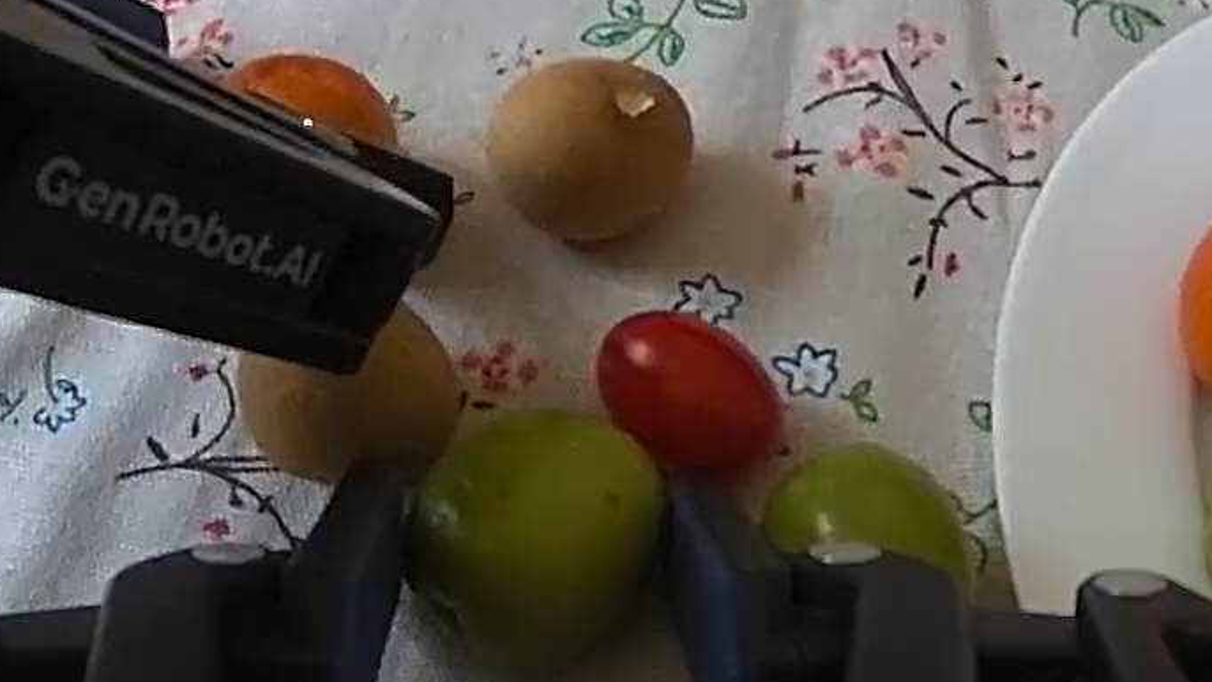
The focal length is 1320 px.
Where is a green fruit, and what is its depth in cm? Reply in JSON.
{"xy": [541, 532], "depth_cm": 13.1}
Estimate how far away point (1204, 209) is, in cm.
18.6
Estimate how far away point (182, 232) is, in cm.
10.9
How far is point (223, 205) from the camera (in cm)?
11.1
